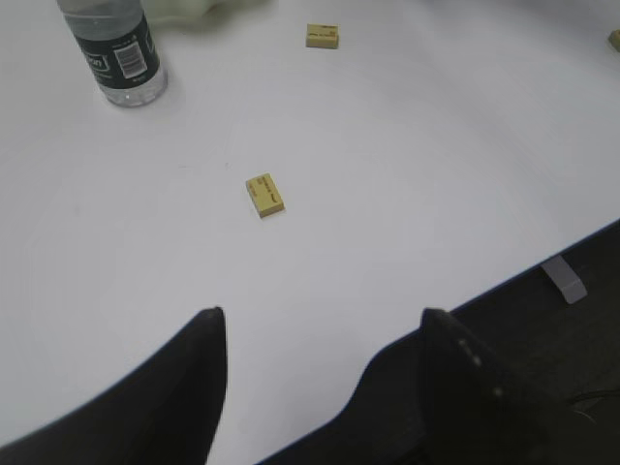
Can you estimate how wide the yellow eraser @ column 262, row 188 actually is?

0.020 metres

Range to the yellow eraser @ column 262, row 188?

0.385 metres

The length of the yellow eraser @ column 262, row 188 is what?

0.033 metres

